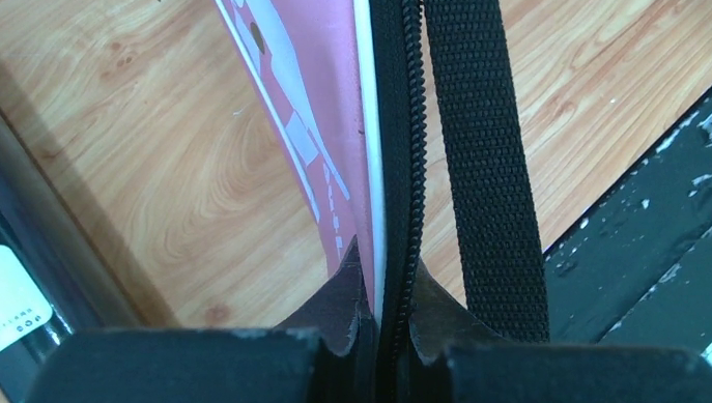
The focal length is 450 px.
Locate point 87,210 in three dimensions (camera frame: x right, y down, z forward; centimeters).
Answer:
(-16.3, 0.6, 28.4)

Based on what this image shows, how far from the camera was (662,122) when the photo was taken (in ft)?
0.925

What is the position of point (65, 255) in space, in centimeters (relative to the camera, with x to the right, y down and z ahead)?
(-15.2, 2.8, 24.5)

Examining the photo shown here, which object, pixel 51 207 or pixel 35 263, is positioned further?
pixel 51 207

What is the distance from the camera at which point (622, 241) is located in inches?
11.02

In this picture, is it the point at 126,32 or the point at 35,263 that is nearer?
the point at 35,263

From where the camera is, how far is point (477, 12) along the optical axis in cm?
9.8

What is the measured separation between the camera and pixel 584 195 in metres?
0.282

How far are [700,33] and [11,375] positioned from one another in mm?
444

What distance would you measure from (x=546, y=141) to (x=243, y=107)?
196 mm

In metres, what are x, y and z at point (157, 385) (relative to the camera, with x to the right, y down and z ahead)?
(-0.014, 0.013, 0.032)

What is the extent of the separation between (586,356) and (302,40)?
101mm

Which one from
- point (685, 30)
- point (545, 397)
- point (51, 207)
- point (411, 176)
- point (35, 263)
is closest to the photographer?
point (545, 397)

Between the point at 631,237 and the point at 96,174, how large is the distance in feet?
1.120

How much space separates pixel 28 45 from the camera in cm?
28.5

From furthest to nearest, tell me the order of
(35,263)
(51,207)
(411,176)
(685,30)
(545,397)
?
(685,30) > (51,207) > (35,263) > (411,176) > (545,397)

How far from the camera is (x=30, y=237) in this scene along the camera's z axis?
0.769 ft

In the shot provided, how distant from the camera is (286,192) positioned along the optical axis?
28.3 centimetres

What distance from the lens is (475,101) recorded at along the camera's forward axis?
0.333 ft

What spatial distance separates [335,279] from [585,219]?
0.236 metres

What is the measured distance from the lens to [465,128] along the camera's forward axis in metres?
0.103

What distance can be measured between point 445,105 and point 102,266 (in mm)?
242

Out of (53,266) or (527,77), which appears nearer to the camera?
(53,266)
